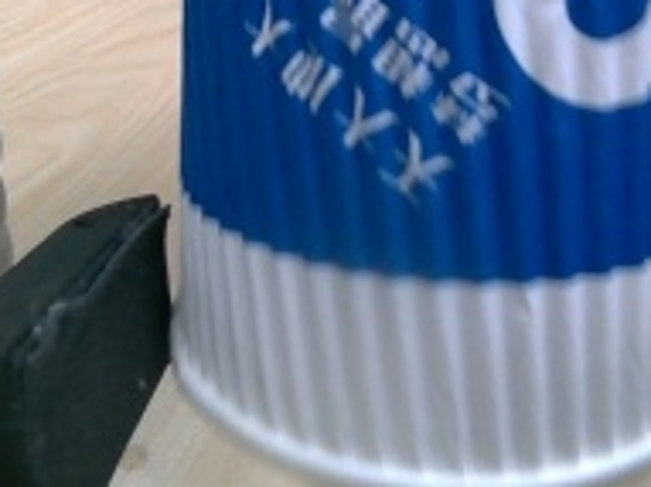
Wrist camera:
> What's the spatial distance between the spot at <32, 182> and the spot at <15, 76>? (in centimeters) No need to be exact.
6 centimeters
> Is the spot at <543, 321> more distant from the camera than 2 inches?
yes
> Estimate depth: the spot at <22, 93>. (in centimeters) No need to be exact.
26 centimeters
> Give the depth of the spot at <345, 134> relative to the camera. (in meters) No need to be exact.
0.06 meters
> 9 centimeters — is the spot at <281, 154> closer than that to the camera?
yes
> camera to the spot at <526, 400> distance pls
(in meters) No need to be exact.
0.07 meters
